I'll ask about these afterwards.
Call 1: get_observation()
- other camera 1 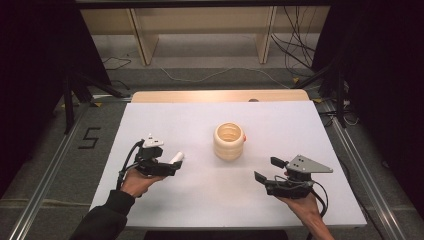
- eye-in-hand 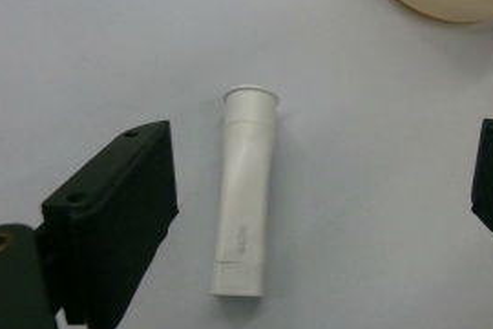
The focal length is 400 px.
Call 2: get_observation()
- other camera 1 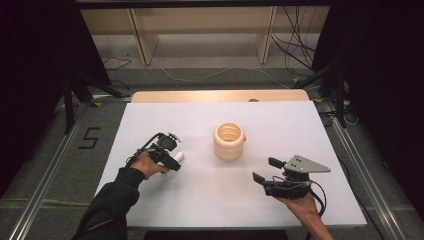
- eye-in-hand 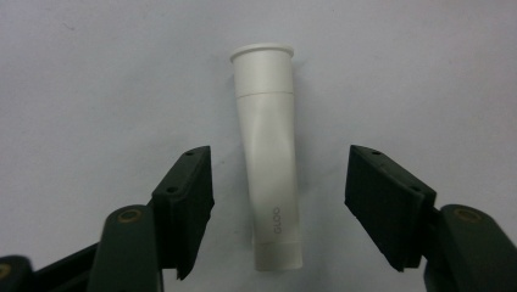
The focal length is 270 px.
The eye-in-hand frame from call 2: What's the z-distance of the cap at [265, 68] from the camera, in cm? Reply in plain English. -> The camera's distance to the cap at [265, 68] comes out to 10.7 cm.
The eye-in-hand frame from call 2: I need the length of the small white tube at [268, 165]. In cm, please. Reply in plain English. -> The length of the small white tube at [268, 165] is about 9.3 cm.
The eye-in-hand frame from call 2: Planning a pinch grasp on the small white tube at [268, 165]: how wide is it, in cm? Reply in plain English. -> The span of the small white tube at [268, 165] from edge to edge is 2.1 cm.
